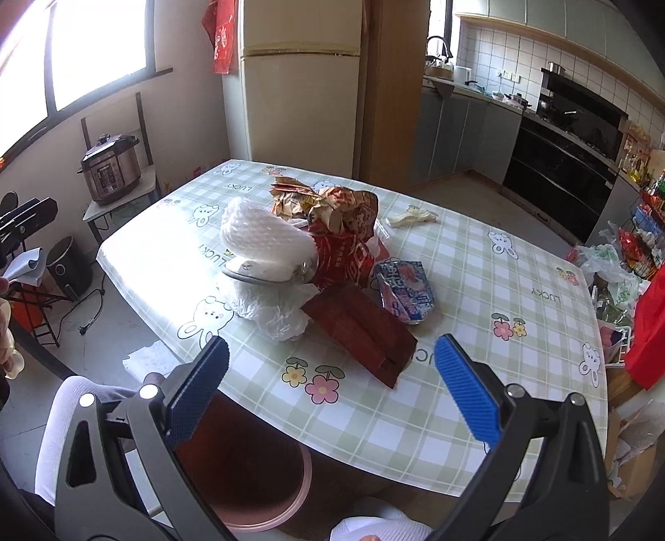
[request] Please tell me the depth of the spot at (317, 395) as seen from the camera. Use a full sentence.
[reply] The spot at (317, 395) is at a depth of 28.5 cm.
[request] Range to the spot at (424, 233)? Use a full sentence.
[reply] The estimated depth of the spot at (424, 233) from the camera is 52.6 cm.
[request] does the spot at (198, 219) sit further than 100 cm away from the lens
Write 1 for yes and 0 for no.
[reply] 0
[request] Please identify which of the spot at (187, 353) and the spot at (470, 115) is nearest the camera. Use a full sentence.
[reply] Of the spot at (187, 353) and the spot at (470, 115), the lower depth value goes to the spot at (187, 353).
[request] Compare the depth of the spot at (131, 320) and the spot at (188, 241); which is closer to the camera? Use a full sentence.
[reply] Looking at the spot at (131, 320) and the spot at (188, 241), what sits nearer the lens is the spot at (188, 241).
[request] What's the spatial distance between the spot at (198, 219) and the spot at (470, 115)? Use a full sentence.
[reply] The distance separating the spot at (198, 219) and the spot at (470, 115) is roughly 191.5 cm.
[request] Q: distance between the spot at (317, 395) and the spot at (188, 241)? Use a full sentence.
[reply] A string stretched from the spot at (317, 395) to the spot at (188, 241) would measure 41.4 cm.
